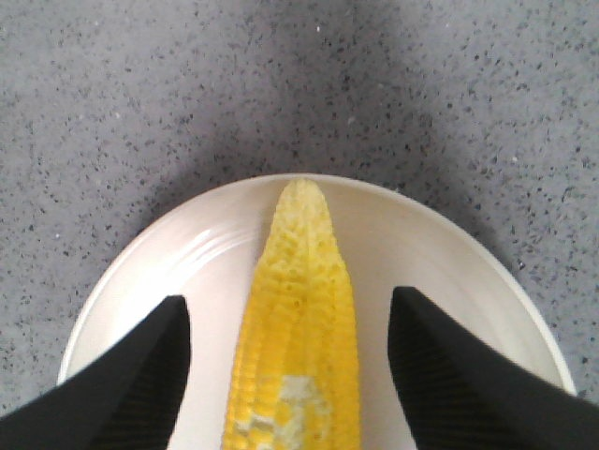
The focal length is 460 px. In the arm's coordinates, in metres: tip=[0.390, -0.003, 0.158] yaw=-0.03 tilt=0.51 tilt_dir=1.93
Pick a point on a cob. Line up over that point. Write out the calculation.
Cob: pixel (294, 394)
Going straight down, the gripper lands at: (301, 311)
Error right in the image ≈ -0.001 m
Error up in the image ≈ -0.022 m
Image right, in the arm's axes = (cos(yaw), sin(yaw)) = (cos(-0.03), sin(-0.03)) = (1.000, -0.030)
Image up, in the arm's axes = (-sin(yaw), cos(yaw)) = (0.030, 1.000)
Move = error right × image right + error up × image up = -0.001 × (1.000, -0.030) + (-0.022) × (0.030, 1.000) = (-0.002, -0.022) m
Target = tip + move = (0.390, -0.003) + (-0.002, -0.022) = (0.388, -0.025) m
Length of the move = √((-0.002)² + (-0.022)²) = 0.022 m
Lined up before moving (within 0.02 m)? 0.022 ≥ 0.02, so no
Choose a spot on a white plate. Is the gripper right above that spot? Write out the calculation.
White plate: pixel (198, 253)
Going straight down, the gripper lands at: (301, 311)
Error right in the image ≈ -0.047 m
Error up in the image ≈ 0.017 m
Image right, in the arm's axes = (cos(yaw), sin(yaw)) = (cos(-0.03), sin(-0.03)) = (1.000, -0.030)
Image up, in the arm's axes = (-sin(yaw), cos(yaw)) = (0.030, 1.000)
Move = error right × image right + error up × image up = -0.047 × (1.000, -0.030) + 0.017 × (0.030, 1.000) = (-0.046, 0.018) m
Target = tip + move = (0.390, -0.003) + (-0.046, 0.018) = (0.344, 0.015) m
Length of the move = √((-0.046)² + 0.018²) = 0.049 m
Lined up (within 0.02 m)? 0.049 ≥ 0.02, so no
